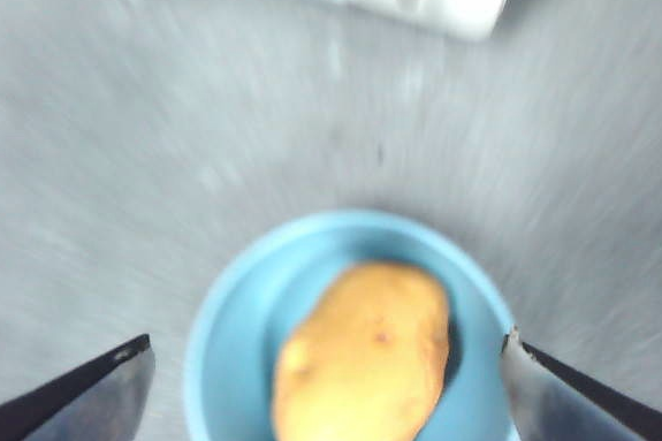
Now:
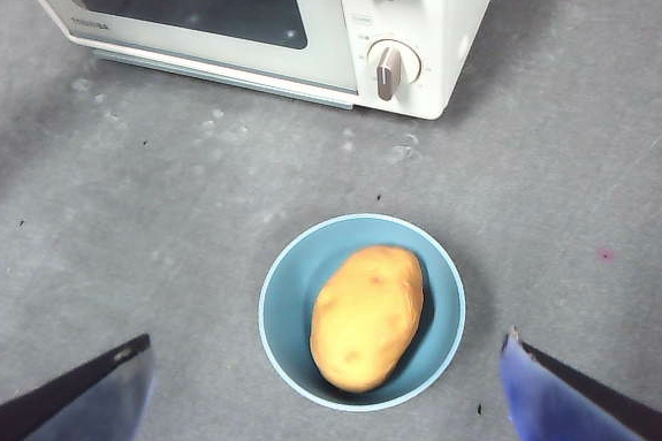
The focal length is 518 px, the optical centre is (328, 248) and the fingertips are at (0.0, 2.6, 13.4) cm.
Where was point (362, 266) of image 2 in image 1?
[360, 310]
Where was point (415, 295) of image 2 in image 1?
[439, 356]
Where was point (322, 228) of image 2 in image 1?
[299, 236]
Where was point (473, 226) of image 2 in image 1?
[523, 213]
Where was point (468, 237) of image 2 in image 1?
[515, 233]
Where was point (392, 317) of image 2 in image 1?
[404, 402]
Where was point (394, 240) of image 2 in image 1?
[408, 252]
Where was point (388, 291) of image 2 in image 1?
[400, 360]
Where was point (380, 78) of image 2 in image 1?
out of view
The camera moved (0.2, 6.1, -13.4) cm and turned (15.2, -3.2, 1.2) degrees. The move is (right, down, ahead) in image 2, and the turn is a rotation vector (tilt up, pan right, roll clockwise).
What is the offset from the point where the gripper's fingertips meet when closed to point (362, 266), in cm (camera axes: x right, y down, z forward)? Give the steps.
Match in image 1: (360, 310)
Lens distortion: small
Without the rotation = (360, 310) rotated by (-15.2, 3.2, -1.2) degrees = (396, 457)
Parallax in y = 457 − 266 = 191 px
Pixels from centre = 457 − 248 = 209 px
Depth = (focal length × move down − pixels from centre × move ahead) ÷ parallax = (518 × 6.1 − 209 × (-13.4)) ÷ 191 = (3159.8 − (-2800.6)) ÷ 191 = 5960.4 ÷ 191 = 31.2 cm
Right of the camera = (x − centre x) × depth ÷ focal length = (362 − 328) × 31.2 ÷ 518 = 2.0 cm
Down from the camera = (y − centre y) × depth ÷ focal length = (266 − 248) × 31.2 ÷ 518 = 1.1 cm
Offset = (right, down, depth) − fingertips = (2.0, 1.1, 31.2) − (0.0, 2.6, 13.4) = (2.0, -1.5, 17.8) cm
Between the fingers? no
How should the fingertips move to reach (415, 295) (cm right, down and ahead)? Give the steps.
Match in image 1: (439, 356)
Lens distortion: small
Without the rotation = (439, 356) rotated by (-15.2, 3.2, -1.2) degrees = (486, 512)
Parallax in y = 512 − 295 = 217 px
Pixels from centre = 512 − 248 = 264 px
Depth = (focal length × move down − pixels from centre × move ahead) ÷ parallax = (518 × 6.1 − 264 × (-13.4)) ÷ 217 = (3159.8 − (-3537.6)) ÷ 217 = 6697.4 ÷ 217 = 30.9 cm
Right of the camera = (x − centre x) × depth ÷ focal length = (415 − 328) × 30.9 ÷ 518 = 5.2 cm
Down from the camera = (y − centre y) × depth ÷ focal length = (295 − 248) × 30.9 ÷ 518 = 2.8 cm
Offset = (right, down, depth) − fingertips = (5.2, 2.8, 30.9) − (0.0, 2.6, 13.4) = (5.2, 0.2, 17.5) cm
Between the fingers? no
